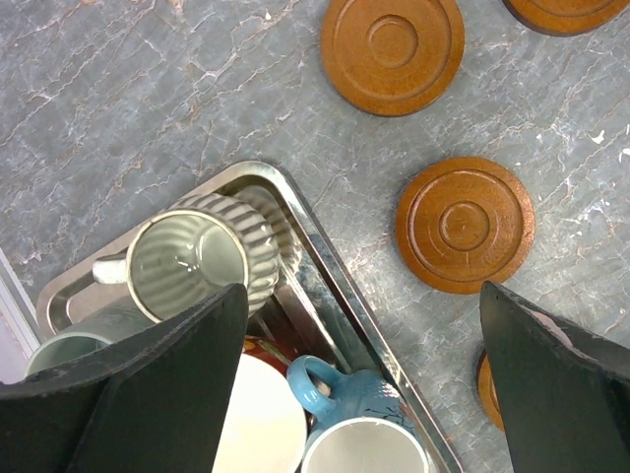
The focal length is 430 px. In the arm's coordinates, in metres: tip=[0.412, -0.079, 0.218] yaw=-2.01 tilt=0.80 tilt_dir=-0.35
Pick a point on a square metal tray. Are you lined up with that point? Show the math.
Square metal tray: at (318, 309)
Going straight down, the gripper lands at: (385, 238)
Gap right in the picture ≈ -0.057 m
Gap up in the picture ≈ -0.061 m
Picture right, in the arm's axes = (cos(yaw), sin(yaw)) = (cos(-2.01), sin(-2.01)) = (-0.425, -0.905)
Picture up, in the arm's axes = (-sin(yaw), cos(yaw)) = (0.905, -0.425)
Move = gap right * picture right + gap up * picture up = -0.057 * (-0.425, -0.905) + (-0.061) * (0.905, -0.425) = (-0.031, 0.078) m
Goal = tip + move = (0.412, -0.079) + (-0.031, 0.078) = (0.381, -0.001) m
Distance to move = sqrt((-0.031)^2 + 0.078^2) = 0.084 m
Lined up (within 0.02 m)? 0.084 >= 0.02, so no
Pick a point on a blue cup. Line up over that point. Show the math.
Blue cup: at (361, 438)
Going straight down, the gripper lands at: (385, 238)
Gap right in the picture ≈ -0.012 m
Gap up in the picture ≈ -0.124 m
Picture right, in the arm's axes = (cos(yaw), sin(yaw)) = (cos(-2.01), sin(-2.01)) = (-0.425, -0.905)
Picture up, in the arm's axes = (-sin(yaw), cos(yaw)) = (0.905, -0.425)
Move = gap right * picture right + gap up * picture up = -0.012 * (-0.425, -0.905) + (-0.124) * (0.905, -0.425) = (-0.107, 0.064) m
Goal = tip + move = (0.412, -0.079) + (-0.107, 0.064) = (0.305, -0.015) m
Distance to move = sqrt((-0.107)^2 + 0.064^2) = 0.125 m
Lined up to begin with (within 0.02 m)? 0.125 >= 0.02, so no
